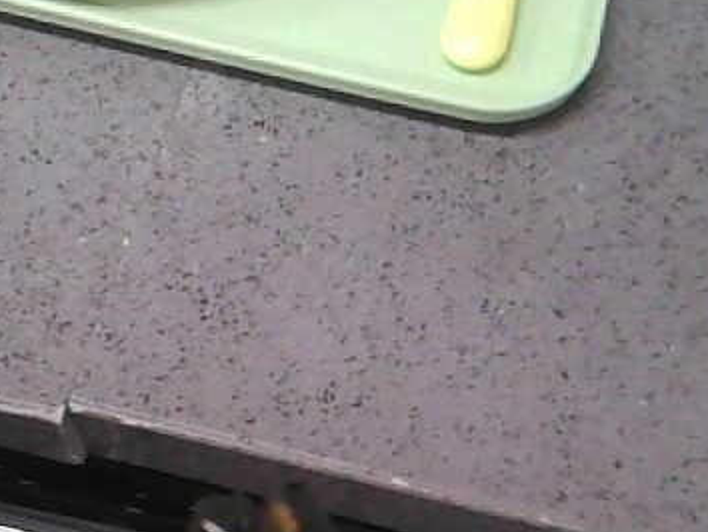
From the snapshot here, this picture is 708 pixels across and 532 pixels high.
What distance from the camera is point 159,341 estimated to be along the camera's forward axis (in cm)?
28.6

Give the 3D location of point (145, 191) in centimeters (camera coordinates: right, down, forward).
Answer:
(-6.7, -2.4, 31.1)

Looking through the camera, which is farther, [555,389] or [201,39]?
[201,39]

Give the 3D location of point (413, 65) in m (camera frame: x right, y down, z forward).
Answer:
(0.020, -0.068, 0.342)

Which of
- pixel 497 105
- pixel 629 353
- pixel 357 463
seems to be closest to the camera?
pixel 357 463

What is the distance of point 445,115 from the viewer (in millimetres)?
326

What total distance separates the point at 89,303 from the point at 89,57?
0.098 m

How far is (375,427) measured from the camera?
278 mm

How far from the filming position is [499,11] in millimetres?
351

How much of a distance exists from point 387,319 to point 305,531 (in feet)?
0.640

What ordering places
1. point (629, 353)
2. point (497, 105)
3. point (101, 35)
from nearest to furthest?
point (629, 353) < point (497, 105) < point (101, 35)

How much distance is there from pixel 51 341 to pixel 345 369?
3.43 inches

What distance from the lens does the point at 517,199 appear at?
0.320m

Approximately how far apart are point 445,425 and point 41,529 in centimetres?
31.5

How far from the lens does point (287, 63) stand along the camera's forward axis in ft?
1.060

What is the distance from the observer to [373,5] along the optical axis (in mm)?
355

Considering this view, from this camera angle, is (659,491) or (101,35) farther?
(101,35)

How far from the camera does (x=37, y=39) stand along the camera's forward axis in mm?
341

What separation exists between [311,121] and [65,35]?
9.4 centimetres

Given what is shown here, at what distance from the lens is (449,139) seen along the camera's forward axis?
1.084 feet

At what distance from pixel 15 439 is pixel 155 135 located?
0.108 metres

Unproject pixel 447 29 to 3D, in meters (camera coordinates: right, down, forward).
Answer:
(0.031, -0.081, 0.346)

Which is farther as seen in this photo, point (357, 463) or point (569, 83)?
point (569, 83)
